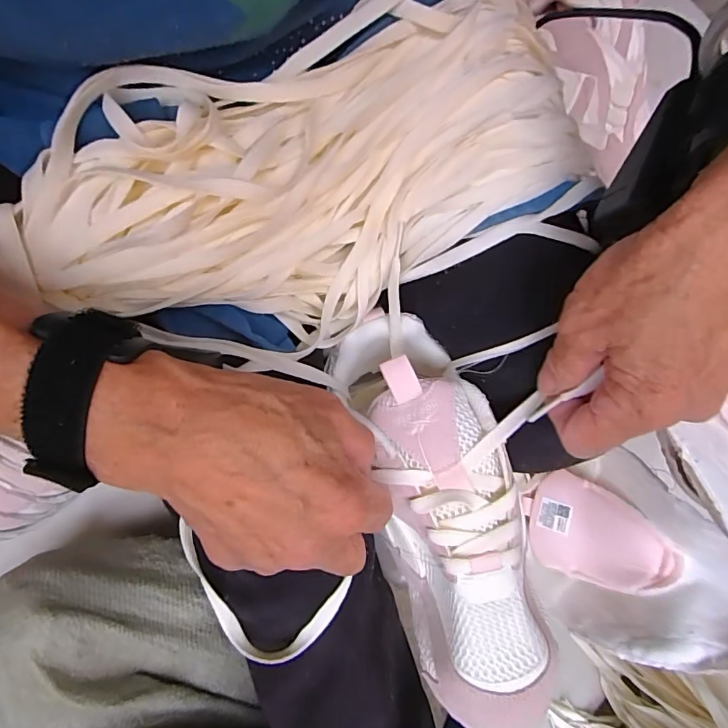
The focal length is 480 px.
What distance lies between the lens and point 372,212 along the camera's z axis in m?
0.264

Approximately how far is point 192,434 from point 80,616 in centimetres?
32.9

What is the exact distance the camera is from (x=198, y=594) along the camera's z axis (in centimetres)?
43.8

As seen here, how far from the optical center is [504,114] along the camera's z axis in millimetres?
251

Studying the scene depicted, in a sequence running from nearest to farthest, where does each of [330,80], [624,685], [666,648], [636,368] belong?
[636,368] < [330,80] < [666,648] < [624,685]

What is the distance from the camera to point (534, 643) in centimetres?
23.6

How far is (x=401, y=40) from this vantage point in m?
0.254

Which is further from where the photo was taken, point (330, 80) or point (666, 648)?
point (666, 648)

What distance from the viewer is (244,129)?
23.3 cm

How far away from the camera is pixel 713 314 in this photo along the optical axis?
17.1 centimetres

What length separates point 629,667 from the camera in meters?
0.469

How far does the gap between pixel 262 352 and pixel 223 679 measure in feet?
1.130

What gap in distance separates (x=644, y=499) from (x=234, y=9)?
1.254 ft

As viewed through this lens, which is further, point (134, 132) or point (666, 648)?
point (666, 648)

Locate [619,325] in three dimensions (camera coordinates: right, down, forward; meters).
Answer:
(0.096, -0.014, 0.183)

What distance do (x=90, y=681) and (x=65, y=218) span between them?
14.79 inches

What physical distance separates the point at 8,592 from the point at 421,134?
18.44 inches

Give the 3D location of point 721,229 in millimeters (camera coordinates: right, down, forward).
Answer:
(119, -45, 163)

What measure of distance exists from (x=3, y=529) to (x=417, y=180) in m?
0.536

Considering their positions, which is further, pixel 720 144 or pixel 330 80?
pixel 330 80

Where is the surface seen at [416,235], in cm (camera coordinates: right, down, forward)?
(2.9, -7.1, 27.1)

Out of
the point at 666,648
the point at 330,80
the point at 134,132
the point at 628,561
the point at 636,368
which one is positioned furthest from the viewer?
the point at 628,561

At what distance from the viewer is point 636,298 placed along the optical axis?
0.586 feet
